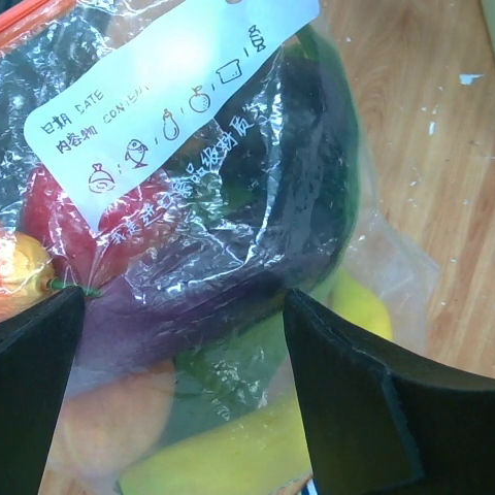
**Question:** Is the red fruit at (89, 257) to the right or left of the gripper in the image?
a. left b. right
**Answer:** a

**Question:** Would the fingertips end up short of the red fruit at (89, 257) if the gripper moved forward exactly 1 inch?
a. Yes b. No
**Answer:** b

